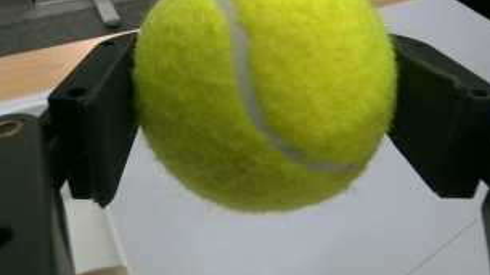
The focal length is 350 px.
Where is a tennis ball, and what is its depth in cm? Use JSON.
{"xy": [265, 74], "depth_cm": 5.9}
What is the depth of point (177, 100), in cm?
6.5
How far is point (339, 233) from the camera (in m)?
0.280
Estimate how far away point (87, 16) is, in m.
1.638
